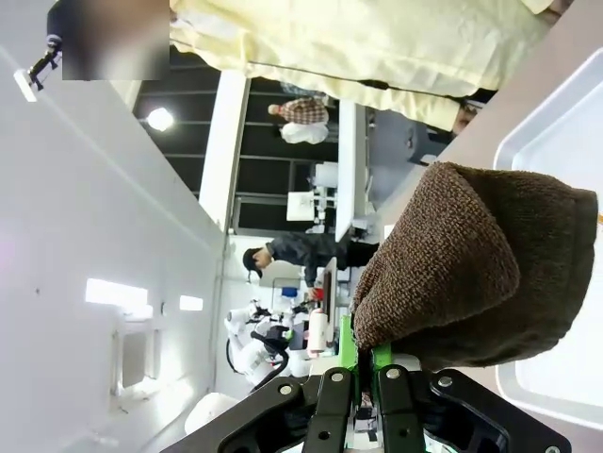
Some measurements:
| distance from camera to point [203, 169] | 639 centimetres |
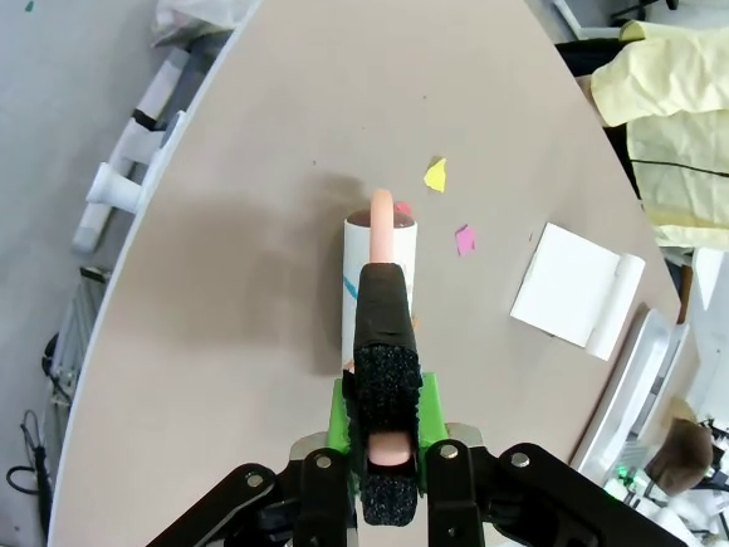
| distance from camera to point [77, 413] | 21 centimetres |
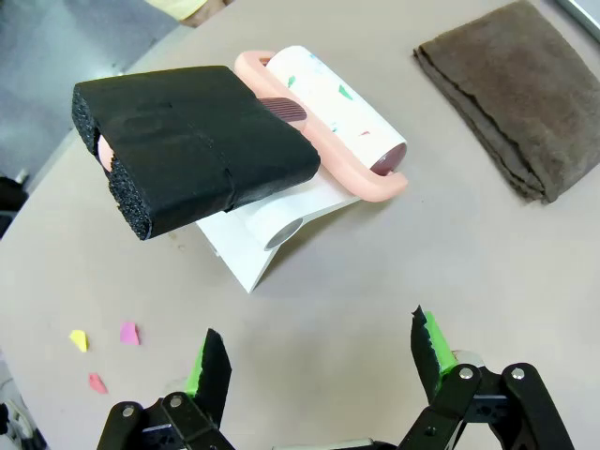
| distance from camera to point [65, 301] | 27 centimetres |
